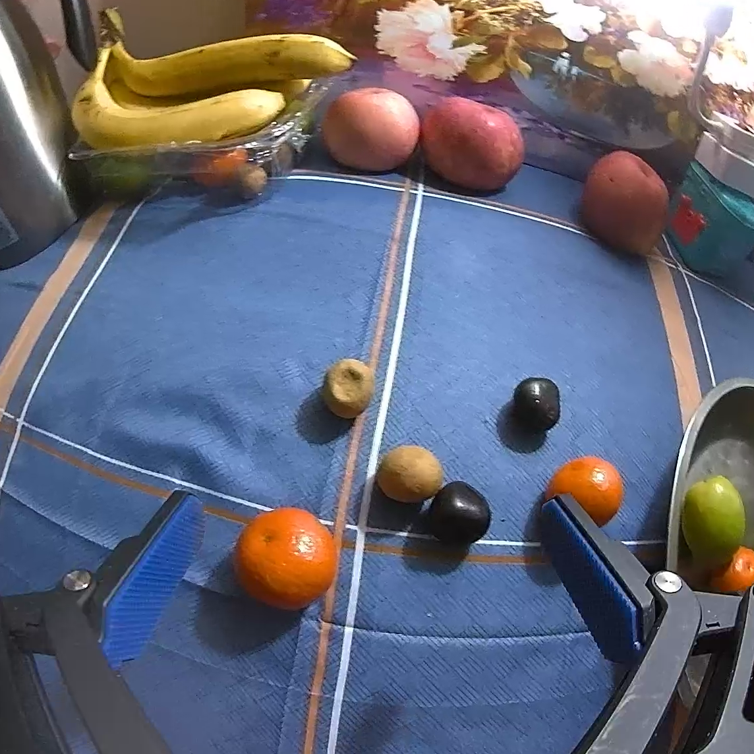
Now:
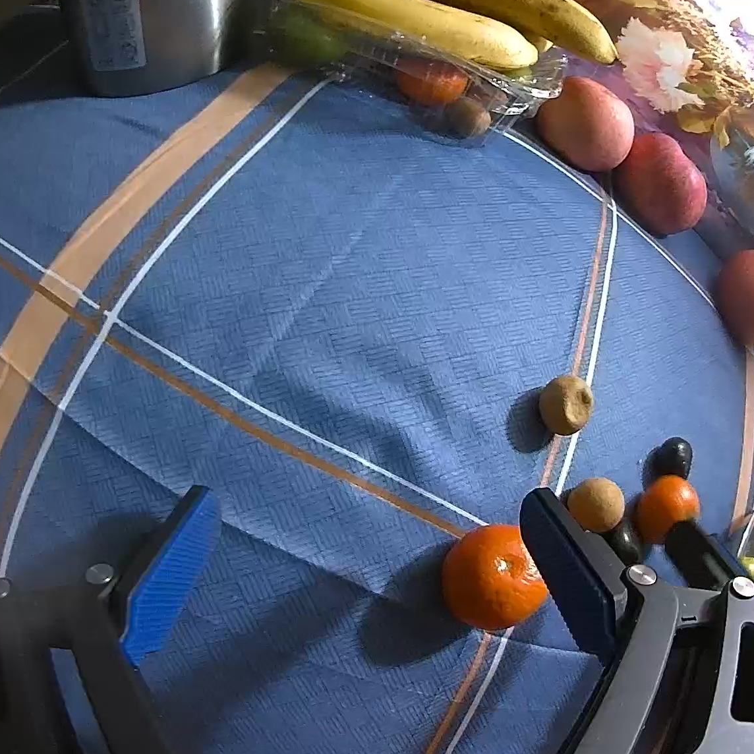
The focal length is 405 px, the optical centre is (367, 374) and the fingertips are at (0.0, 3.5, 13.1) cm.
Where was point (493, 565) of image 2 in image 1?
[254, 542]
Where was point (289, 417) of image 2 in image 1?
[122, 459]
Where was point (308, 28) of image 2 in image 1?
[114, 168]
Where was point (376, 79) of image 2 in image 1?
[177, 183]
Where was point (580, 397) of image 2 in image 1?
[349, 375]
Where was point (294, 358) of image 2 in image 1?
[121, 417]
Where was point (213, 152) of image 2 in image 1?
[69, 290]
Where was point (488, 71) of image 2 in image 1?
[238, 139]
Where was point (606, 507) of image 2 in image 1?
[403, 472]
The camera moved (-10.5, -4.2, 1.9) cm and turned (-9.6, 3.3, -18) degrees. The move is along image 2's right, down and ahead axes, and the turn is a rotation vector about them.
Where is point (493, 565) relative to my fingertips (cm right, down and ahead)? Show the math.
In image 1: (254, 542)
Lens distortion: too large to triangulate
Depth ~ 11.8 cm
Right of the camera ~ 4.2 cm
Down from the camera ~ 6.3 cm
Offset = (right, down, depth) - fingertips = (4.2, 6.3, 11.8) - (0.0, 3.5, 13.1) = (4.2, 2.8, -1.3) cm
Is that point where the fingertips would close? no
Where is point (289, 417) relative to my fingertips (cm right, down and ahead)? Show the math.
In image 1: (122, 459)
Lens distortion: too large to triangulate
Depth ~ 14.4 cm
Right of the camera = (x - centre x) * depth / focal length = (289 - 367) * 14.4 / 405 = -2.8 cm
Down from the camera = (y - centre y) * depth / focal length = (417 - 374) * 14.4 / 405 = 1.5 cm
Offset = (right, down, depth) - fingertips = (-2.8, 1.5, 14.4) - (0.0, 3.5, 13.1) = (-2.8, -2.0, 1.3) cm
Is that point where the fingertips would close? no
